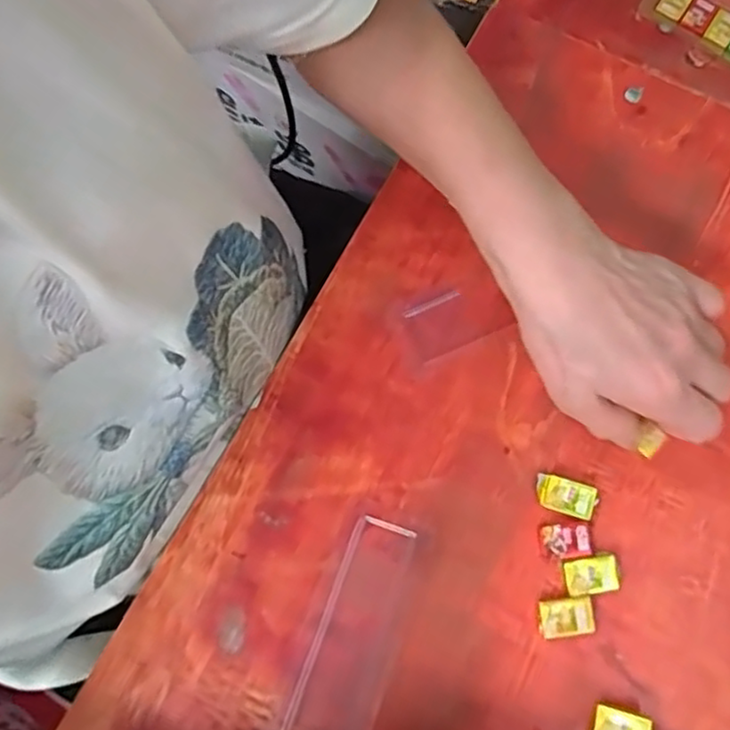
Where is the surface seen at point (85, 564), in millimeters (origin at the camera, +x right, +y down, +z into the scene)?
(-111, 79, 303)

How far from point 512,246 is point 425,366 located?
0.317 ft

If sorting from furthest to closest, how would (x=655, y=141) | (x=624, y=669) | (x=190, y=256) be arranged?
(x=655, y=141) > (x=624, y=669) > (x=190, y=256)

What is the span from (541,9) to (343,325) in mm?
242

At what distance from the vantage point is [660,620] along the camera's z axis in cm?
33.2

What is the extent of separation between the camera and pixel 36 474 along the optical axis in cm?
27.2

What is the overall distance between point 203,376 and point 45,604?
10.4 centimetres

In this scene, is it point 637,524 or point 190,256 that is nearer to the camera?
point 190,256

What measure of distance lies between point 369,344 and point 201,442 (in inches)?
3.99

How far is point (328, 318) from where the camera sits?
380mm

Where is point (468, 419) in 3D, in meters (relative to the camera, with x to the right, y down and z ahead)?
(0.058, 0.028, 0.361)

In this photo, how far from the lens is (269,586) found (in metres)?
0.36

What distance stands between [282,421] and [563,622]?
17.6cm

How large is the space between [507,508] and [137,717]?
0.20 metres

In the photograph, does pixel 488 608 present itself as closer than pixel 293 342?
Yes

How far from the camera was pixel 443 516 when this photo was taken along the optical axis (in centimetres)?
35.6

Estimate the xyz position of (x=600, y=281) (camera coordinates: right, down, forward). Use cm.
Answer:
(10.8, -3.8, 29.1)

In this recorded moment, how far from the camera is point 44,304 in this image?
23.6cm

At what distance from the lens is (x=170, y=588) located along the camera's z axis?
0.37 metres

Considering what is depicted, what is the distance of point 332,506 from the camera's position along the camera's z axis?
0.36 meters

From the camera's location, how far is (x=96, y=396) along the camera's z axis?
0.28 meters

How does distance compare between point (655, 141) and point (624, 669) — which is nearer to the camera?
point (624, 669)

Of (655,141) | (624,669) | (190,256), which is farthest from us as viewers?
(655,141)
